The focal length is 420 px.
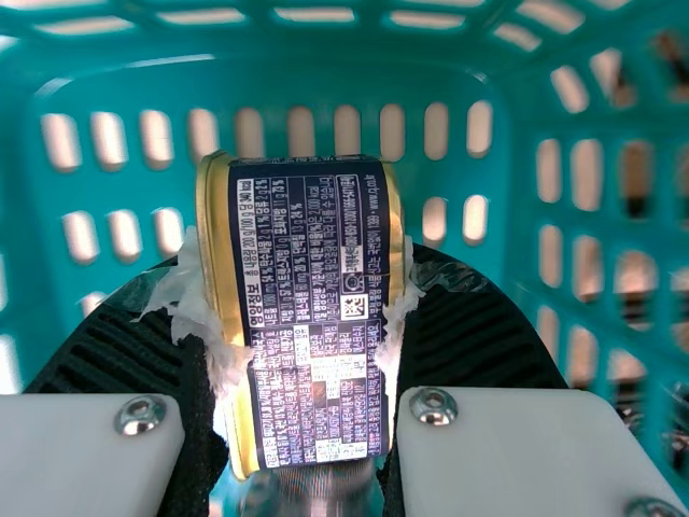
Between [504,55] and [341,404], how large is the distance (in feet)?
0.441

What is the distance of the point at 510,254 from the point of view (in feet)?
0.622

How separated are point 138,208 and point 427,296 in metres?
0.128

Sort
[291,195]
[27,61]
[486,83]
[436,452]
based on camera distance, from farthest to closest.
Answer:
[486,83]
[27,61]
[291,195]
[436,452]

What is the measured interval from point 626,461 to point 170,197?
166 millimetres

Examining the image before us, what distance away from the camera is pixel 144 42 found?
146 millimetres

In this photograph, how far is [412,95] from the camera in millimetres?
168

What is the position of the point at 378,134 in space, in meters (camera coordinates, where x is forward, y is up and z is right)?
(0.172, 0.048, 0.014)

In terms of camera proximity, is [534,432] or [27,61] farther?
[27,61]

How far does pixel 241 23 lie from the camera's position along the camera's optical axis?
5.52 inches

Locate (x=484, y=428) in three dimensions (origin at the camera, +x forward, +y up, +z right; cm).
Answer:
(6.6, -2.8, 2.2)

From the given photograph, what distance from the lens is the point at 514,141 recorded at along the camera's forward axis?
17.6cm

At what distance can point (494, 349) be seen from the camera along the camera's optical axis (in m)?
0.088

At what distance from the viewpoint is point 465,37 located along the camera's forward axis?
5.84 inches

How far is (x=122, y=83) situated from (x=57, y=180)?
4.6cm

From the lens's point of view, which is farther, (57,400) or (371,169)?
(371,169)

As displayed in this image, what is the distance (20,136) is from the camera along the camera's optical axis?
0.150 metres

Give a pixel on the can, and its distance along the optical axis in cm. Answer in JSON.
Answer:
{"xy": [313, 313], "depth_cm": 10.5}
